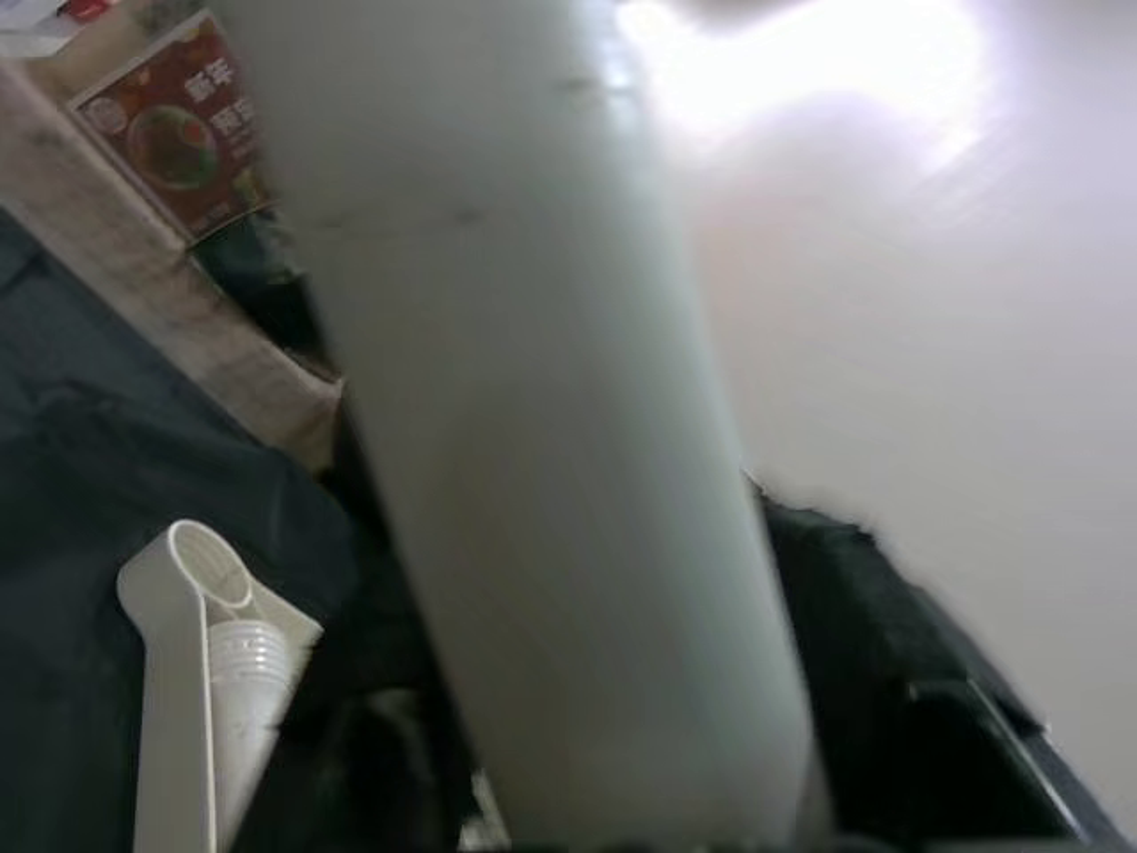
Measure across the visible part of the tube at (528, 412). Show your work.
Real span ≈ 3.0 cm
Edges: (369, 464), (706, 355)
Apparent span = sqrt((706 - 369)^2 + (464 - 355)^2) = 354 px
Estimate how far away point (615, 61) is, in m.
0.053
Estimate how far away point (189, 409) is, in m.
0.564
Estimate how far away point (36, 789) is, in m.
0.252
